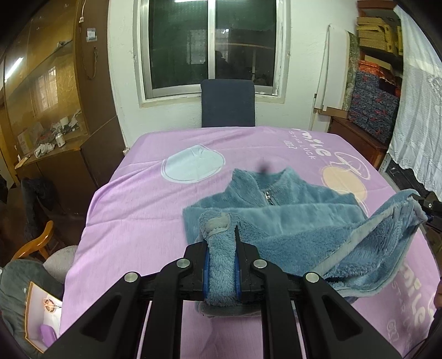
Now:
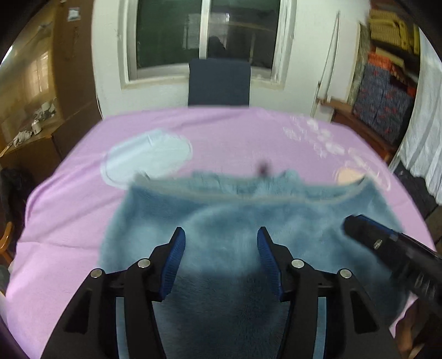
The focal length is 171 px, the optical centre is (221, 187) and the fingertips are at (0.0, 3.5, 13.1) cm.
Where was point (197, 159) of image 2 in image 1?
[229, 165]
